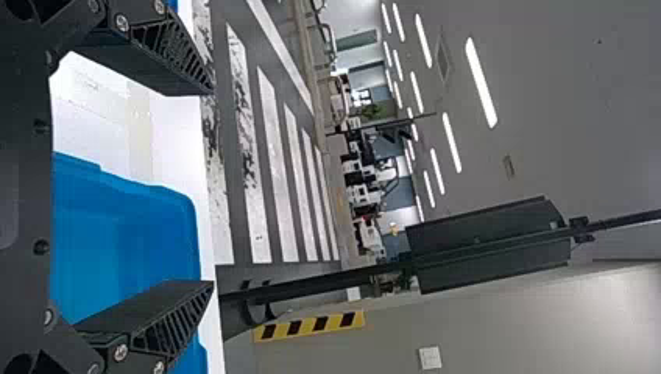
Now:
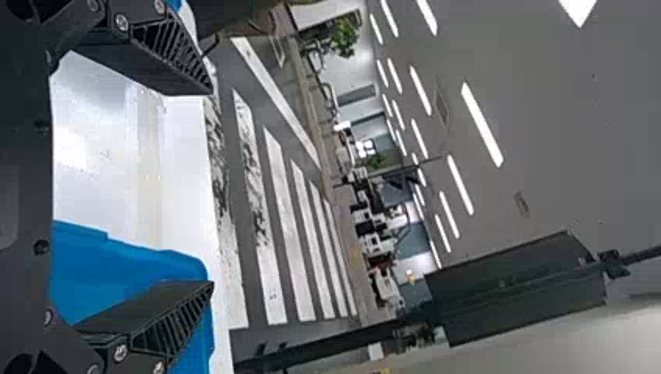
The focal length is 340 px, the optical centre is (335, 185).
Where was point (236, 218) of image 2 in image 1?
[225, 159]
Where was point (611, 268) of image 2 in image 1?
[578, 234]
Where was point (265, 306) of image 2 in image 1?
[251, 246]
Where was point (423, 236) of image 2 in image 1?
[410, 190]
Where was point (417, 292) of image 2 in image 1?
[398, 242]
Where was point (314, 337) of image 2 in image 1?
[296, 277]
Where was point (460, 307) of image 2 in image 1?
[435, 259]
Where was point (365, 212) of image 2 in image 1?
[355, 163]
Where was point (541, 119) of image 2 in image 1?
[541, 83]
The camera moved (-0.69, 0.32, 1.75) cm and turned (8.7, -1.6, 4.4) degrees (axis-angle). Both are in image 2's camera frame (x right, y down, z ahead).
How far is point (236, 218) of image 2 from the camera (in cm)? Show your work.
Match in image 1: (225, 159)
Lens distortion: small
Corrected for the turn = (225, 159) rotated by (-8.7, 1.6, -4.4) degrees = (236, 219)
Disparity in y = 219 - 218 = 1 px, too small to triangulate
Depth ≈ 256.8 cm
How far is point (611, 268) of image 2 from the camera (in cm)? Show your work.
Match in image 1: (578, 234)
Lens distortion: small
Corrected for the turn = (578, 234) rotated by (-8.7, 1.6, -4.4) degrees = (606, 269)
Disparity in x = 606 - 611 = -5 px, too small to triangulate
Depth ≈ 137.3 cm
